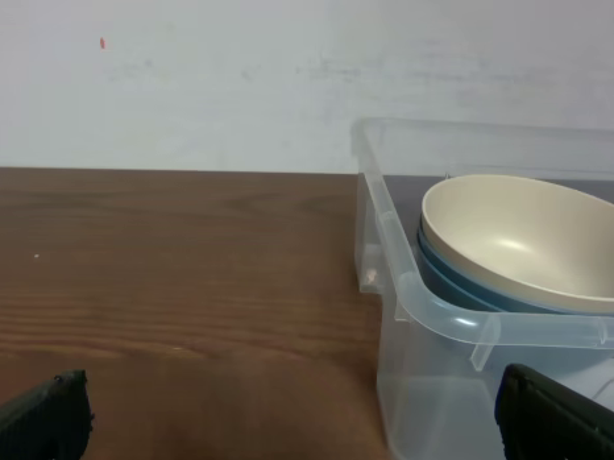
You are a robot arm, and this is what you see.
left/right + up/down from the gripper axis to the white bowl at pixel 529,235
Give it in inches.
Right: 8.3 inches, down: 3.4 inches
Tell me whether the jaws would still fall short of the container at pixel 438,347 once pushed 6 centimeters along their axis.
Yes
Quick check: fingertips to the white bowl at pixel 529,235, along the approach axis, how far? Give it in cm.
26.2 centimeters
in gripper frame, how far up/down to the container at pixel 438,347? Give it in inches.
Down: 2.3 inches
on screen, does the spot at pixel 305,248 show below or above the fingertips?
Above
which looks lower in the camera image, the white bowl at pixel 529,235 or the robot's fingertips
The robot's fingertips
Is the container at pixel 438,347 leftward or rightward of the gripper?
Right
